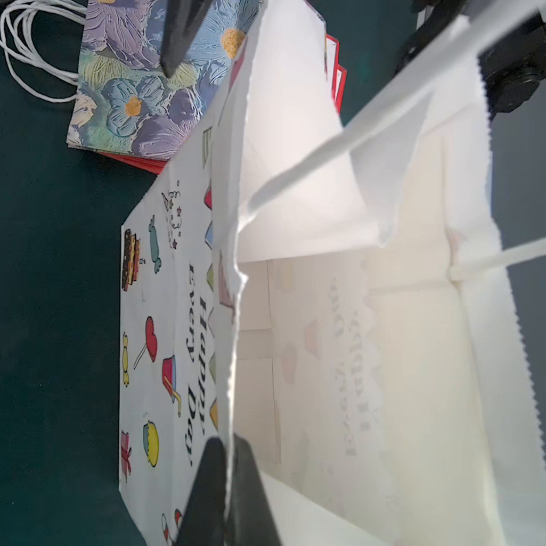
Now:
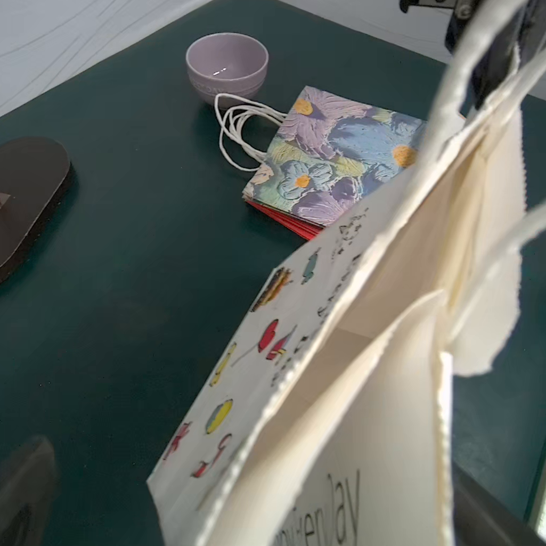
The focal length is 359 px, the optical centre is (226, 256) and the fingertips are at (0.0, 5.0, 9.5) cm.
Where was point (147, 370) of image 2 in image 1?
[35, 387]
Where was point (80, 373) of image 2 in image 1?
out of view
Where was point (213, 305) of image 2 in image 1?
[80, 286]
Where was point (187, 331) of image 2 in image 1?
[62, 327]
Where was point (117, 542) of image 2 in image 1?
[75, 538]
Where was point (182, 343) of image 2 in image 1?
[62, 342]
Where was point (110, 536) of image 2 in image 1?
[66, 538]
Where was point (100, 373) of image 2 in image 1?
out of view
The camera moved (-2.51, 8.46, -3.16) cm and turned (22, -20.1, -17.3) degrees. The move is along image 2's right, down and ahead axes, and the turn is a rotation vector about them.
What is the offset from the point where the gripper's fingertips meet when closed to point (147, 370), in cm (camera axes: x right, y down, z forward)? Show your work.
Match in image 1: (35, 387)
Lens distortion: small
With the camera's turn undone = (35, 387) rotated by (-22, 20.1, 17.3) degrees = (103, 487)
Shift in y = 487 - 370 = 117 px
Pixels from centre = 487 - 256 = 231 px
Depth = (focal length * move down - pixels from centre * move ahead) / shift = (359 * 8.46 - 231 * (-3.16)) / 117 = (3037.14 - (-729.96)) / 117 = 3767.1 / 117 = 32.2 cm
Right of the camera: about -7.1 cm
Down from the camera: about 9.5 cm
Offset = (right, down, depth) - fingertips = (-7.1, 9.5, 32.2) - (0.0, 5.0, 9.5) = (-7.1, 4.5, 22.7) cm
Between the fingers? no
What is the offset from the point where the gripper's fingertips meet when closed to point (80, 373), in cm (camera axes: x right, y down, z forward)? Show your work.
Match in image 1: out of view, so can't triangulate
Estimated depth: about 32.4 cm
Right of the camera: about -13.2 cm
Down from the camera: about 9.8 cm
Offset = (right, down, depth) - fingertips = (-13.2, 9.8, 32.4) - (0.0, 5.0, 9.5) = (-13.2, 4.8, 22.9) cm
Between the fingers? no
